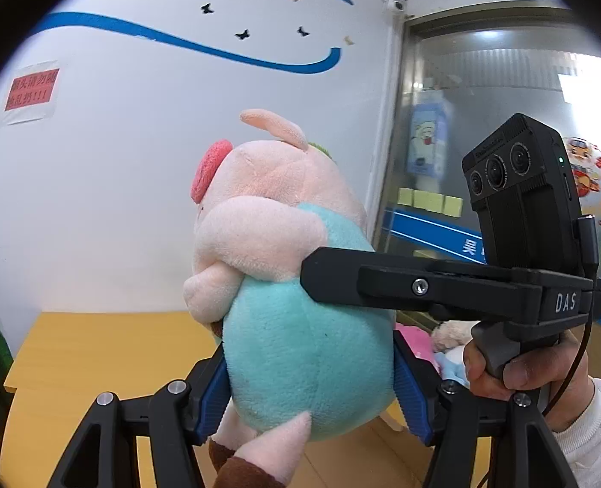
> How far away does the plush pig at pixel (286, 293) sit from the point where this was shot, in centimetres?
9.2 cm
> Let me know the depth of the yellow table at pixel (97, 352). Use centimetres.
50.7 cm
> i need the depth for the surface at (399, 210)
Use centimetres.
110.6 cm
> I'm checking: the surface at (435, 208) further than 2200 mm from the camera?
nope
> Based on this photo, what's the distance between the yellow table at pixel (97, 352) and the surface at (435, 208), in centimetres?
125.2 cm
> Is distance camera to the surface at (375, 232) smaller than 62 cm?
nope
